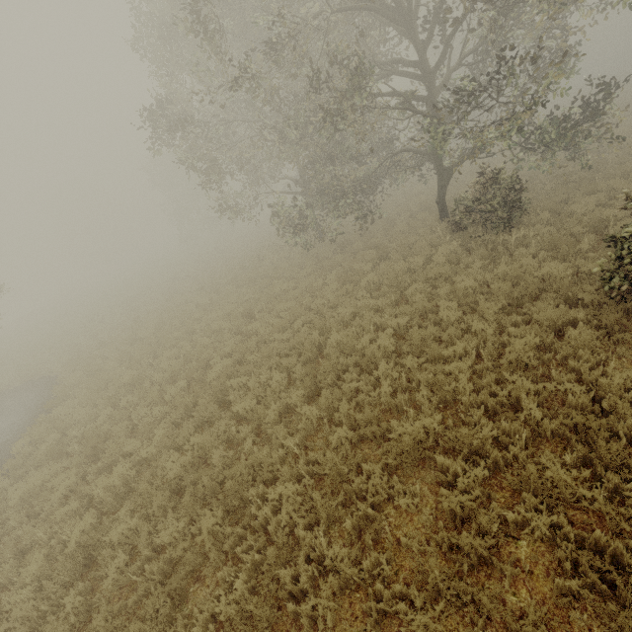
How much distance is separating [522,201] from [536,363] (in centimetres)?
842

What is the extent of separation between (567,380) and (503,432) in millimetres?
1605

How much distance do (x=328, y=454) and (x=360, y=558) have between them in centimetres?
147

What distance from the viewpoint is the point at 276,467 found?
241 inches

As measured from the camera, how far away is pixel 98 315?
24.2 m

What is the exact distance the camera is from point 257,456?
6609 mm

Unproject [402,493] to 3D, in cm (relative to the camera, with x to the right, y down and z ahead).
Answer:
(132, 271, 484)

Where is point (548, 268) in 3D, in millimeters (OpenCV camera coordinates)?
(5928, -1221, 8055)

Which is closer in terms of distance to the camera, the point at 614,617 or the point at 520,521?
the point at 614,617

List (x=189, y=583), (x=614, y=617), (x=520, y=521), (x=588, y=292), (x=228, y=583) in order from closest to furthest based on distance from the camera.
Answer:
(x=614, y=617), (x=520, y=521), (x=228, y=583), (x=189, y=583), (x=588, y=292)

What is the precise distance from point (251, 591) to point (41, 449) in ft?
27.4

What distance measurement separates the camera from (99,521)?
6.90 meters

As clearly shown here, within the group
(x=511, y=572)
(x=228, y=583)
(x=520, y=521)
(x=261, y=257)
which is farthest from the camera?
(x=261, y=257)

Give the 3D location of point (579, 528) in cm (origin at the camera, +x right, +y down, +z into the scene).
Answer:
(329, 266, 395)

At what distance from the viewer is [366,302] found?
1055 centimetres

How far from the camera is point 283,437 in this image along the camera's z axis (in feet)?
22.0

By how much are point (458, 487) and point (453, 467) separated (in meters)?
0.27

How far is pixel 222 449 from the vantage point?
6.96 metres

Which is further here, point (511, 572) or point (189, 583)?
point (189, 583)

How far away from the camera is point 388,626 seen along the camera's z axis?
12.5 ft

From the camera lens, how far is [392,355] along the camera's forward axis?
7.66 metres

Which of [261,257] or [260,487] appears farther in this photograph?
[261,257]

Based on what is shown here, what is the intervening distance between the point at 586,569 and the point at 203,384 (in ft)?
29.5
